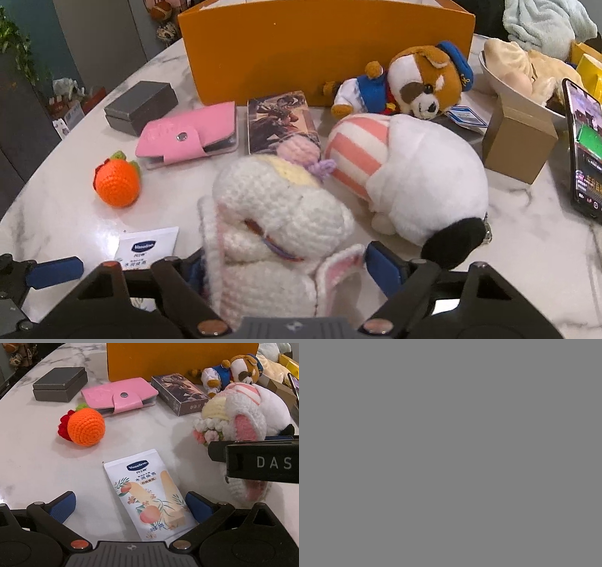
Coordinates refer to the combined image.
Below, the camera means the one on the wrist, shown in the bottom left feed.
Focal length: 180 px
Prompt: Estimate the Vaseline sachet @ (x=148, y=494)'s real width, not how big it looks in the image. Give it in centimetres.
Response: Roughly 5.2 centimetres.

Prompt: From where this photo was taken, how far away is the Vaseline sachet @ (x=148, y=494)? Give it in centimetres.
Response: Estimated at 15.5 centimetres.

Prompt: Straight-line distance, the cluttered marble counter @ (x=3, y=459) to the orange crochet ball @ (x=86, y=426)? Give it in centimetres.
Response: Around 12.8 centimetres.

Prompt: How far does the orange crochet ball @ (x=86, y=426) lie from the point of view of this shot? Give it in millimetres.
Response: The orange crochet ball @ (x=86, y=426) sits about 170 millimetres away.

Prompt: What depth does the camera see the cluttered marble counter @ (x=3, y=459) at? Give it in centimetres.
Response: 18.3 centimetres, roughly.

